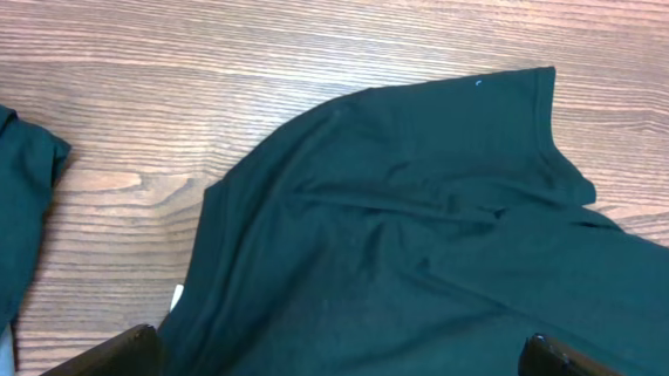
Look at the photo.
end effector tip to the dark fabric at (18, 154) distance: 10.0 inches
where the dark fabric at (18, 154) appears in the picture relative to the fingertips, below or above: above
